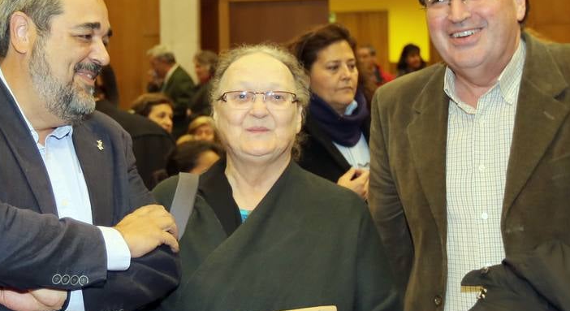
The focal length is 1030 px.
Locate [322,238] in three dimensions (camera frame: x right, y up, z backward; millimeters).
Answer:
(71, -158, -1962)

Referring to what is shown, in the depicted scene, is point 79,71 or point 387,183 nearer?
point 79,71

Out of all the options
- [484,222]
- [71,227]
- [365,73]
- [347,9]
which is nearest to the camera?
[71,227]

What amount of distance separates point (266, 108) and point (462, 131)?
15.0 inches

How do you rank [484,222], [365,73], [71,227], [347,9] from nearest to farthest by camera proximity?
[71,227]
[484,222]
[365,73]
[347,9]

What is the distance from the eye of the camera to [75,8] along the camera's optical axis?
1714mm

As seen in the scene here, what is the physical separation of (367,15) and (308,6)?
4.28 ft

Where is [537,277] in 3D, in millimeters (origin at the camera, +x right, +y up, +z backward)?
(398, -194, -1655)

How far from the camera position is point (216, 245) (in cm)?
198

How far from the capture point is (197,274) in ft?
6.30

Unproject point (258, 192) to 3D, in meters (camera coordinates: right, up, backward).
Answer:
(-0.05, -0.07, -2.06)

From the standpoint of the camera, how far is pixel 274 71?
80.5 inches

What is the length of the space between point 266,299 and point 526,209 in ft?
1.62

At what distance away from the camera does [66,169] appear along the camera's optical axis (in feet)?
5.83

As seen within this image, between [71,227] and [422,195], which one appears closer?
[71,227]

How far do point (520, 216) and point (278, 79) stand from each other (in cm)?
53

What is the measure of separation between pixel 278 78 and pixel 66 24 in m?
0.48

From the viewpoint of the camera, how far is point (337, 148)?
3.26m

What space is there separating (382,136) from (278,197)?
309 millimetres

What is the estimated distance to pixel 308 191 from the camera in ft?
6.66

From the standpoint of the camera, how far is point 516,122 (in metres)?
1.93

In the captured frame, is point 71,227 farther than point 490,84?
No

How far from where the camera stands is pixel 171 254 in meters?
1.70
